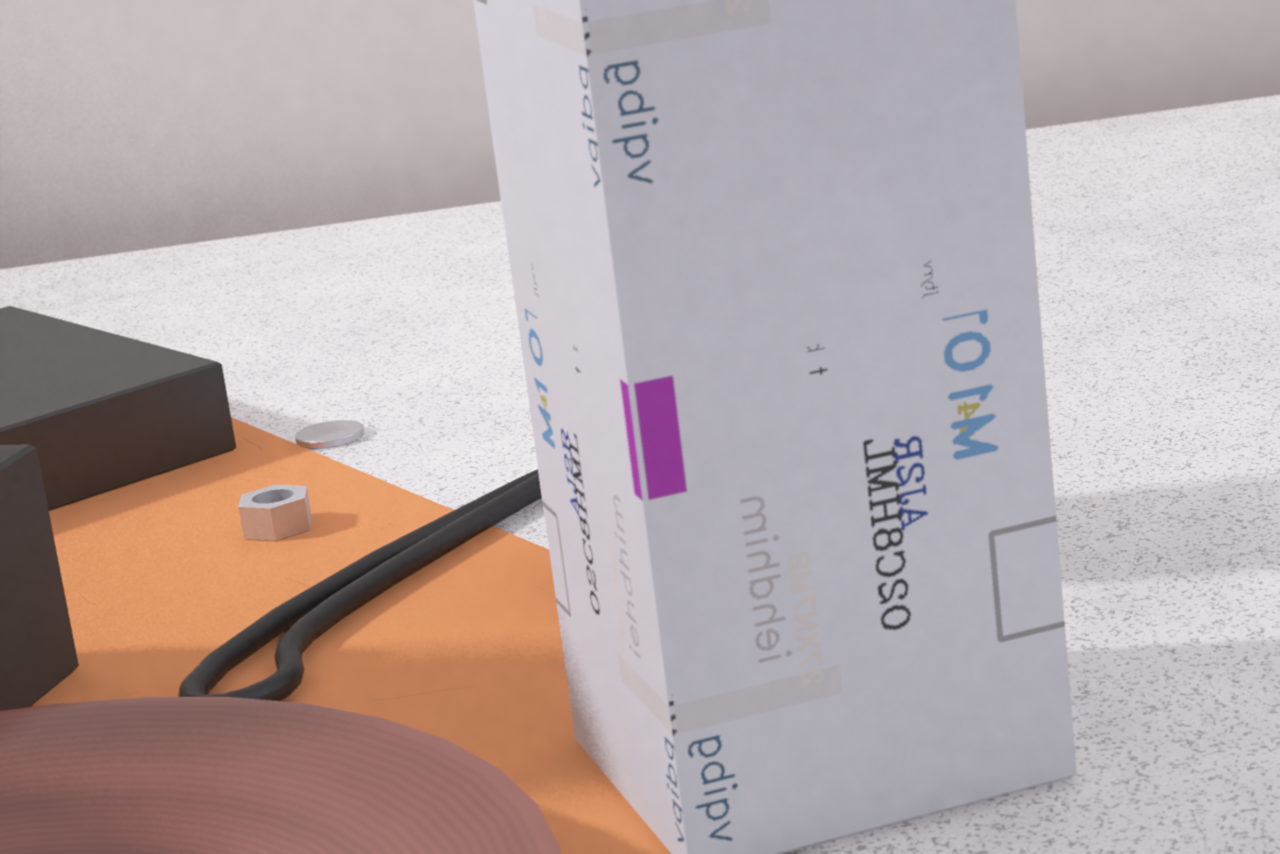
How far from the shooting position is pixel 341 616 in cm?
59.1

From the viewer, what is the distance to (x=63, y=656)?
579 mm

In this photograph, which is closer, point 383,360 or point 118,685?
point 118,685

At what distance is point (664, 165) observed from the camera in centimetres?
42.3

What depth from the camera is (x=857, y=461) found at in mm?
447

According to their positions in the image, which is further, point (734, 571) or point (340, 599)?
point (340, 599)

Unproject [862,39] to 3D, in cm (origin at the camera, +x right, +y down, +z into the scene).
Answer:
(3.5, -6.1, 42.9)

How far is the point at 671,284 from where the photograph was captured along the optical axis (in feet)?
1.406

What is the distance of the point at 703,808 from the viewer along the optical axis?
1.488ft

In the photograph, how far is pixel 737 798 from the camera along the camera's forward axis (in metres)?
0.455

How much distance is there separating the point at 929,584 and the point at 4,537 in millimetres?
205

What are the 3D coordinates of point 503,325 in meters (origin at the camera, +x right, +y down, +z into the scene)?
(-0.041, -0.031, 0.821)

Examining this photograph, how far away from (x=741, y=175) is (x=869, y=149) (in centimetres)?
2.2

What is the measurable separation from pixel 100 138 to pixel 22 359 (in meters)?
0.279

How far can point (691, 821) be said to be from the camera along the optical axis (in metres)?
0.453

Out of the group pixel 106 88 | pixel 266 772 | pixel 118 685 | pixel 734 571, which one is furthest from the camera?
pixel 106 88

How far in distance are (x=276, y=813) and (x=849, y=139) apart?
0.510ft
